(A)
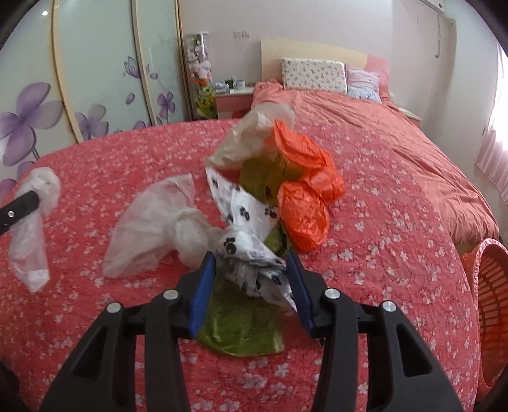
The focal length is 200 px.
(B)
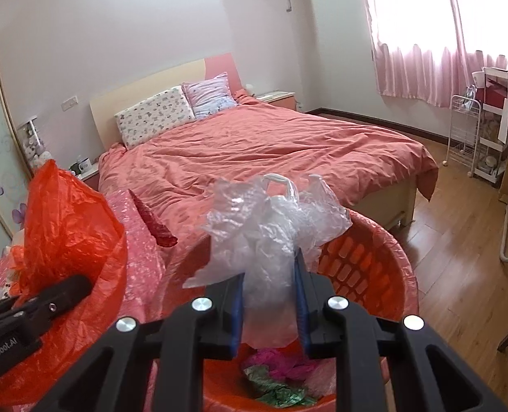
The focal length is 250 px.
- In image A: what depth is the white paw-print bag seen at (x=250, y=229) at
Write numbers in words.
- one hundred thirty millimetres
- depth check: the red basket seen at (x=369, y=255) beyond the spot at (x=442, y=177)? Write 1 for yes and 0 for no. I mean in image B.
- 0
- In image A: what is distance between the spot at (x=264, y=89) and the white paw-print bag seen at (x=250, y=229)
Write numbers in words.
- one thousand eight hundred three millimetres
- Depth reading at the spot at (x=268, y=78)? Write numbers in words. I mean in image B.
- two thousand six hundred millimetres
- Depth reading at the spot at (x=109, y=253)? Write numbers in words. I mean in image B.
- one hundred forty-nine millimetres
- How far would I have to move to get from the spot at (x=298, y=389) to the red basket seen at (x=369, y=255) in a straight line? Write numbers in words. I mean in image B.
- two hundred thirty-seven millimetres
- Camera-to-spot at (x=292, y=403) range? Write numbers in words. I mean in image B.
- two hundred seventy-three millimetres
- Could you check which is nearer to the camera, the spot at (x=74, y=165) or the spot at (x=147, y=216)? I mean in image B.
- the spot at (x=147, y=216)
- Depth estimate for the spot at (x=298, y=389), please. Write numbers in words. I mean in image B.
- three hundred eight millimetres
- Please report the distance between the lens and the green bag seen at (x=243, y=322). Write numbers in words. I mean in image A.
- one hundred eight millimetres
